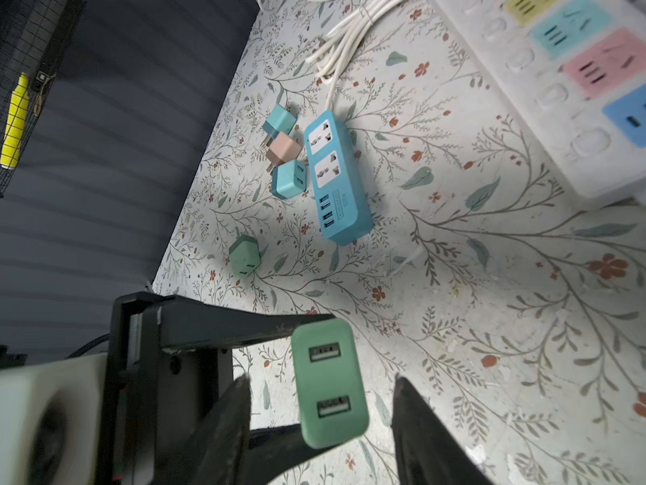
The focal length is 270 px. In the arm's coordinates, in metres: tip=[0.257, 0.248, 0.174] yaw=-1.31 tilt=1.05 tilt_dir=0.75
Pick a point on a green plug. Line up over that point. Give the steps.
Green plug: at (330, 382)
Spot straight below the gripper: (335, 389)
Offset right in the picture ≈ -0.002 m
Offset up in the picture ≈ 0.001 m
Picture right, in the arm's axes = (cos(yaw), sin(yaw)) = (cos(-1.31), sin(-1.31)) = (0.258, -0.966)
Picture up, in the arm's axes = (-sin(yaw), cos(yaw)) = (0.966, 0.258)
Move = offset right · picture right + offset up · picture up = -0.002 · (0.258, -0.966) + 0.001 · (0.966, 0.258) = (0.000, 0.002) m
New position = tip + move = (0.257, 0.248) + (0.000, 0.002) = (0.257, 0.250) m
Length of the move = √(0.000² + 0.002²) = 0.002 m
Lined up to begin with (within 0.02 m)? 0.002 < 0.02, so yes
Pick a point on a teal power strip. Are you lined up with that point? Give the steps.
Teal power strip: at (338, 180)
Spot straight below the gripper: (335, 389)
Offset right in the picture ≈ -0.076 m
Offset up in the picture ≈ 0.181 m
Picture right, in the arm's axes = (cos(yaw), sin(yaw)) = (cos(-1.31), sin(-1.31)) = (0.258, -0.966)
Picture up, in the arm's axes = (-sin(yaw), cos(yaw)) = (0.966, 0.258)
Move = offset right · picture right + offset up · picture up = -0.076 · (0.258, -0.966) + 0.181 · (0.966, 0.258) = (0.155, 0.120) m
New position = tip + move = (0.257, 0.248) + (0.155, 0.120) = (0.412, 0.368) m
Length of the move = √(0.155² + 0.120²) = 0.196 m
Lined up (within 0.02 m)? 0.196 ≥ 0.02, so no
